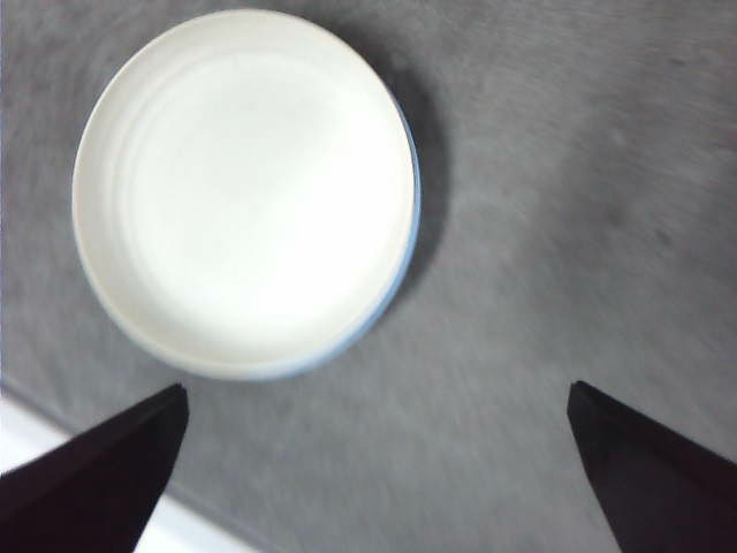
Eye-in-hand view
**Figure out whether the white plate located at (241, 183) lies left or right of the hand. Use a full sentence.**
Relative to the end effector, the white plate located at (241, 183) falls on the left.

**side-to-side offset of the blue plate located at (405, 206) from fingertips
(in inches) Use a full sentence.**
Centering the tool tip on the blue plate located at (405, 206) calls for a sideways translation of 0.6 inches to the right.

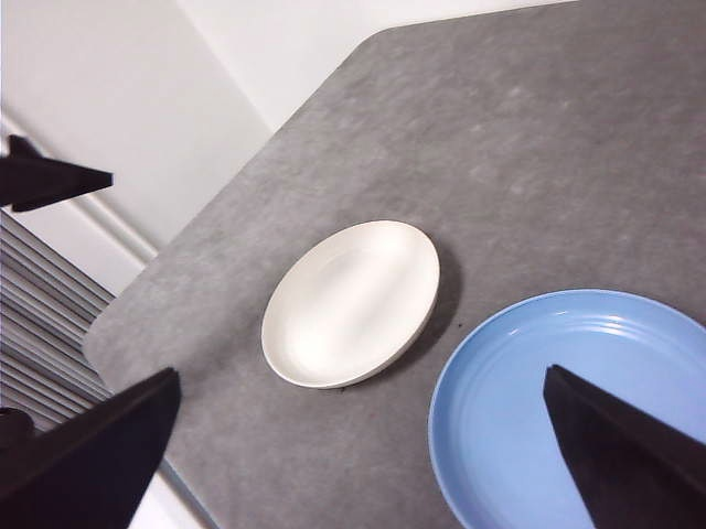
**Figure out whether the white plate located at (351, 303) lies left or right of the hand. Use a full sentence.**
Relative to the end effector, the white plate located at (351, 303) falls on the left.

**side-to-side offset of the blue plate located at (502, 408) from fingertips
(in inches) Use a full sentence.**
Centering the tool tip on the blue plate located at (502, 408) calls for a sideways translation of 4.0 inches to the right.

